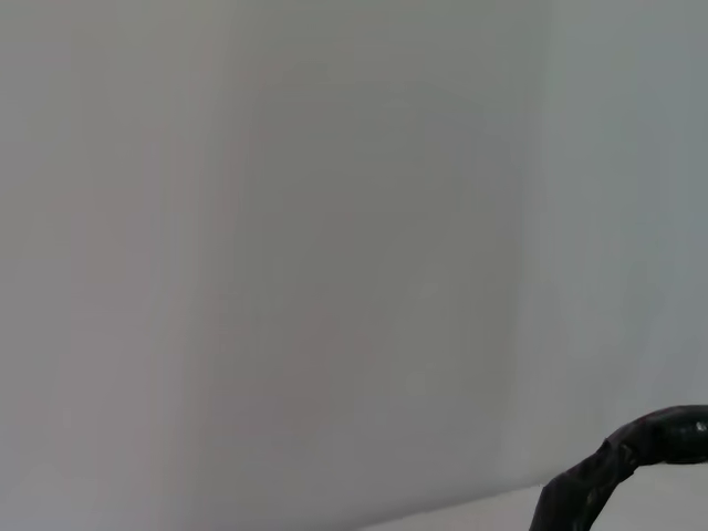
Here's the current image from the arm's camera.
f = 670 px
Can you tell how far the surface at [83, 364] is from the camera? 0.379 meters.
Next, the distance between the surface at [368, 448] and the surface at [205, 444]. 0.127 meters.
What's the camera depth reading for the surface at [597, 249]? 0.580 meters.
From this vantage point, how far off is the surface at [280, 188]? 0.417 meters.
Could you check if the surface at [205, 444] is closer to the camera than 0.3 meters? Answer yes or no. No.
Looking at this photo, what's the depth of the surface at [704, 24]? 0.591 meters.
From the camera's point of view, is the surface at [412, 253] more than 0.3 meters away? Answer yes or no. Yes.
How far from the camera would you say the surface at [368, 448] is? 0.495 meters.
